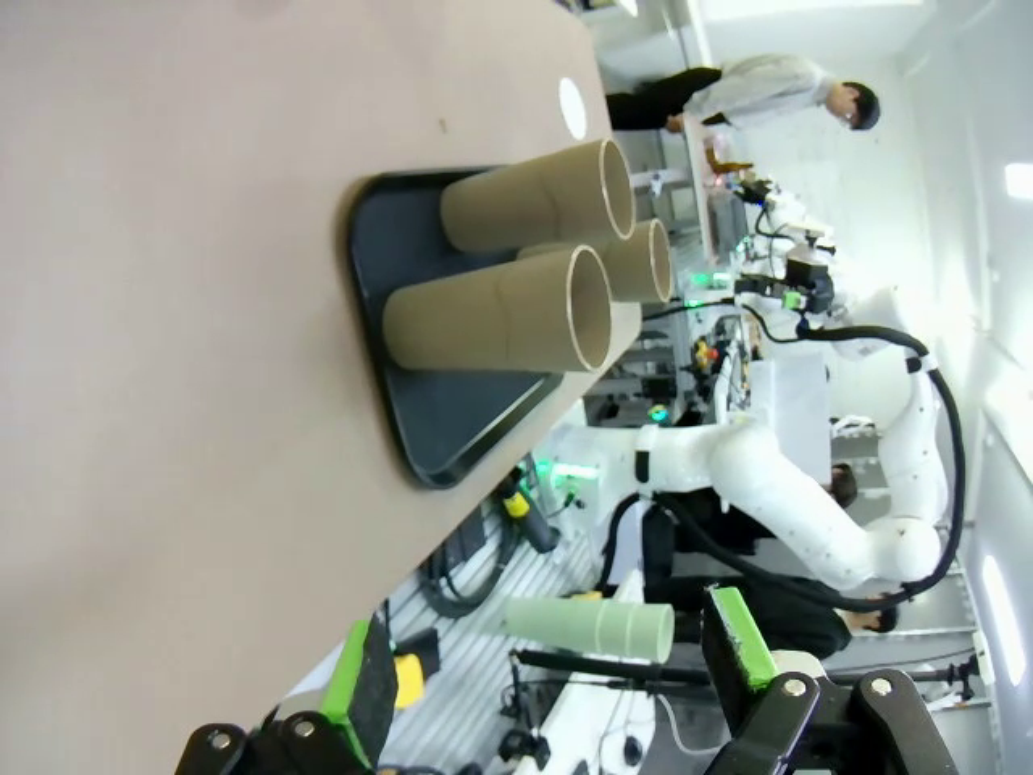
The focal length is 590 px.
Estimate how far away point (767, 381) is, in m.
2.41
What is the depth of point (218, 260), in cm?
30.7
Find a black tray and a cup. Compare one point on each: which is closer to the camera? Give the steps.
Black tray: pixel (449, 415), depth ≈ 51.4 cm
Cup: pixel (568, 194), depth ≈ 44.0 cm
Depths: 44.0 < 51.4
Closer to the camera: cup
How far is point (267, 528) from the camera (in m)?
0.34
